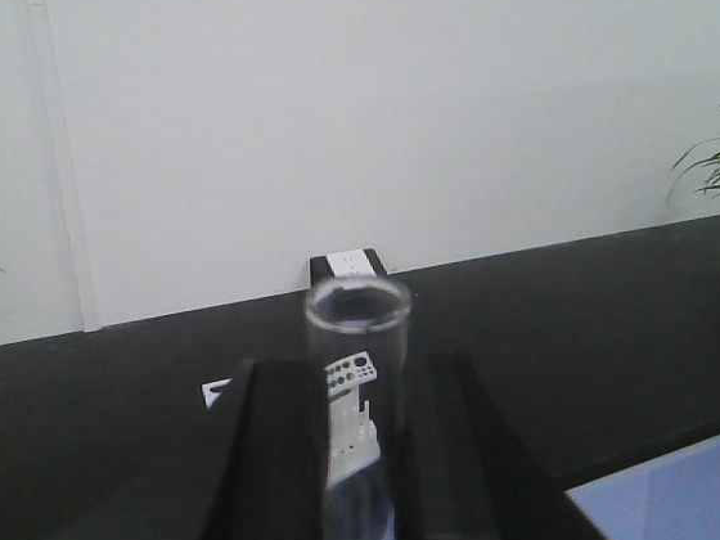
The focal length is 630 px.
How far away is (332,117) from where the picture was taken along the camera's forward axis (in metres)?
1.253

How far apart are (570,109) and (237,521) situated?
5.039ft

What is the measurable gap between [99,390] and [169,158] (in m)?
0.433

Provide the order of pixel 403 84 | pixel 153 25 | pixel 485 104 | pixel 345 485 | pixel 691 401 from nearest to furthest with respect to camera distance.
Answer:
pixel 345 485 → pixel 691 401 → pixel 153 25 → pixel 403 84 → pixel 485 104

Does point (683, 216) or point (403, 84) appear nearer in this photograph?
point (403, 84)

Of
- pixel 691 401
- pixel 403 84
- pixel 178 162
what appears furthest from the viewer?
pixel 403 84

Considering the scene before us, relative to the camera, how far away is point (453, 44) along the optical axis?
1.315m

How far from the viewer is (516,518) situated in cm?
7.7

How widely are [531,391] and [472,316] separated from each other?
0.903ft

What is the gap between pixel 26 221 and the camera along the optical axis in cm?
107.8

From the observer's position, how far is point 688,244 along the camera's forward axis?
1511 millimetres

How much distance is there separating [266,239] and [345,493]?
1.179 m

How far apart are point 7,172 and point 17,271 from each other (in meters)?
0.171

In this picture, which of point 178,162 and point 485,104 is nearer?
point 178,162

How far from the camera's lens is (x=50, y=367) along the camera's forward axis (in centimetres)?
101.9

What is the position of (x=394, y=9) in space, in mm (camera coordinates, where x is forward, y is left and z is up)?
(1244, -68, 516)

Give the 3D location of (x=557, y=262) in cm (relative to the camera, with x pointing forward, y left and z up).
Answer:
(142.5, -44.0, 1.6)

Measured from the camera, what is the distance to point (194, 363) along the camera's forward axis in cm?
101.0

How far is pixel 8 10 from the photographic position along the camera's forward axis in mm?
988

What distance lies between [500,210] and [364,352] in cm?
141.7

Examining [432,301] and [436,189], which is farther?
[436,189]

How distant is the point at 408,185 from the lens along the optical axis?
53.65 inches

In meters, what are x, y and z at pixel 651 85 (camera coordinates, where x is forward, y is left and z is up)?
(1.552, -0.710, 0.451)
